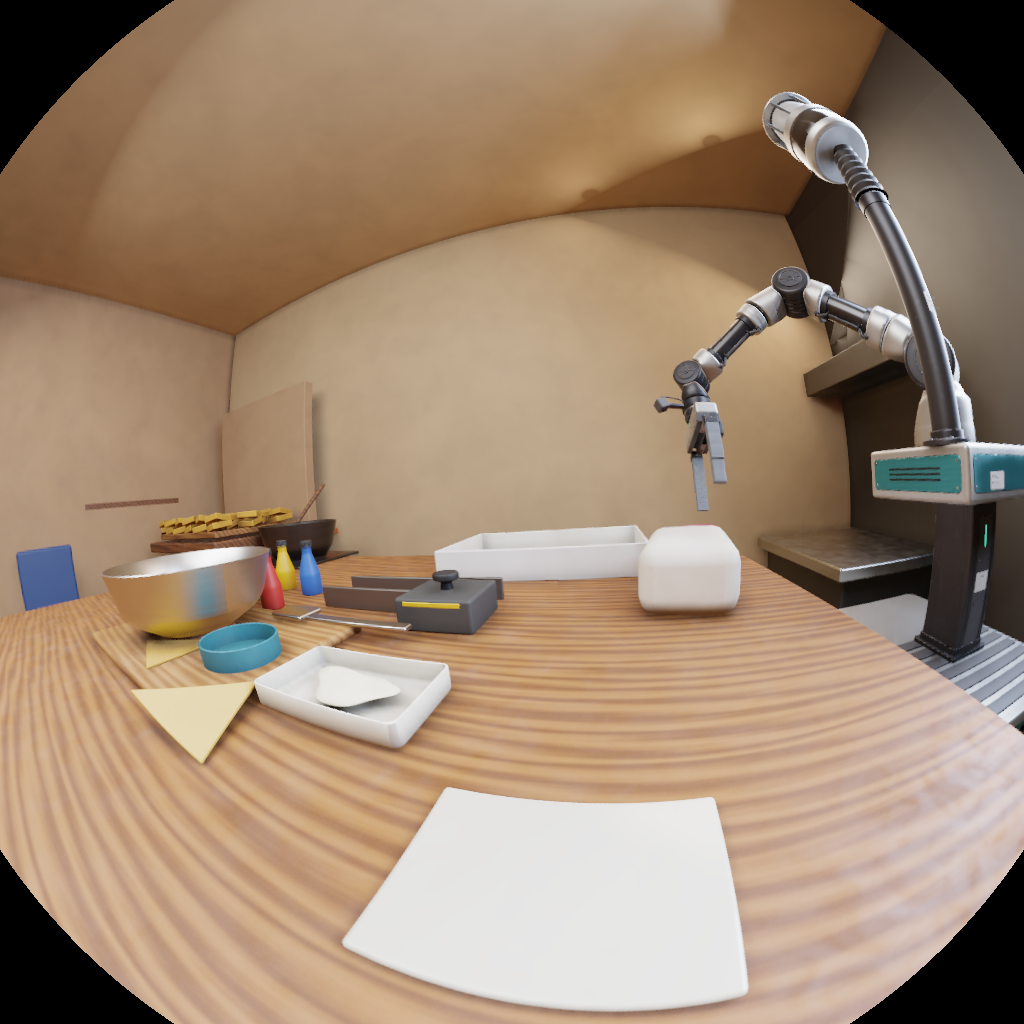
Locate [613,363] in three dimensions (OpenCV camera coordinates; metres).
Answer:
(0.399, -0.584, 1.337)

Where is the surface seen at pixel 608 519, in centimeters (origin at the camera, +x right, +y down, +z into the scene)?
(37.1, 2.9, 139.0)

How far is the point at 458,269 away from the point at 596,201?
2.368ft

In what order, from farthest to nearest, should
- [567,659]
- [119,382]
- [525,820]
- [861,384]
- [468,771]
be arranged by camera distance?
[119,382], [861,384], [567,659], [468,771], [525,820]

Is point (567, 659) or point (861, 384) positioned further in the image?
point (861, 384)

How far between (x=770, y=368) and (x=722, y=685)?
1.431m

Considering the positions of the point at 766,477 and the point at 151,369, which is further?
the point at 151,369

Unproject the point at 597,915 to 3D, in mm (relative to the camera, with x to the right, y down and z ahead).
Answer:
(40, 188, 94)

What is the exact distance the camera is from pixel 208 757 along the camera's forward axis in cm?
19.3

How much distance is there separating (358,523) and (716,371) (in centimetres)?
158.8

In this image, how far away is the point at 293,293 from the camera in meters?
1.640

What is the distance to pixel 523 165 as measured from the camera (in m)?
0.992

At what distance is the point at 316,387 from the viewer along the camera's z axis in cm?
169.8

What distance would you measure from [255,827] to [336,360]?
77.13 inches

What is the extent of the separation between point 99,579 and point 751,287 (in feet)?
11.127

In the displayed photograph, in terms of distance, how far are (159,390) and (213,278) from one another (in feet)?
2.401

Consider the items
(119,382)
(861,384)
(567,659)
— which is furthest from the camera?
(119,382)

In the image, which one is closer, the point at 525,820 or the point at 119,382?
the point at 525,820

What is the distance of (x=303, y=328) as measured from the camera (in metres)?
1.710

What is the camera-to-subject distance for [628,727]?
26.5 cm

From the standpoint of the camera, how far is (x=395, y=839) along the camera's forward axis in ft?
0.511

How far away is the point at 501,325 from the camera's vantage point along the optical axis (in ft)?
4.708

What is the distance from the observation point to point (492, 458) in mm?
1487
